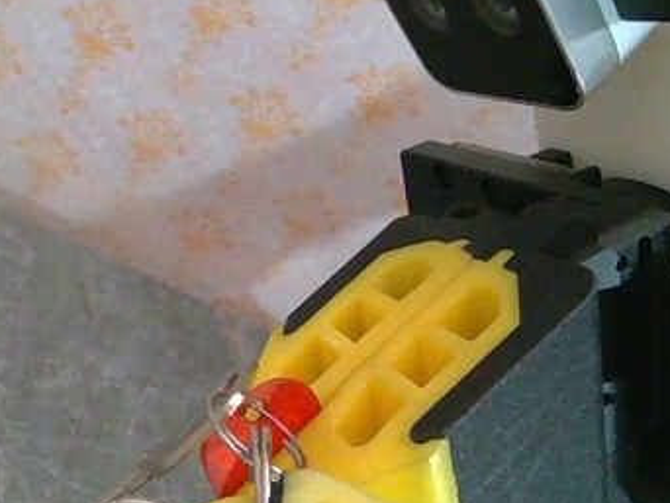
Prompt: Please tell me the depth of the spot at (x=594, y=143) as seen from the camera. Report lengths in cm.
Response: 16.5 centimetres

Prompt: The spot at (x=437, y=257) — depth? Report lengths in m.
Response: 0.149 metres

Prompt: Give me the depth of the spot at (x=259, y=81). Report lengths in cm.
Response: 58.5 centimetres

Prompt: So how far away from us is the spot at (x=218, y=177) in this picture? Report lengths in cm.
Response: 63.2 centimetres

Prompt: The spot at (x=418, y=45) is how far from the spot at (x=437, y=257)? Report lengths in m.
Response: 0.044 metres

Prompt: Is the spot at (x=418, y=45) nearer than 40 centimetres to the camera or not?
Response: yes

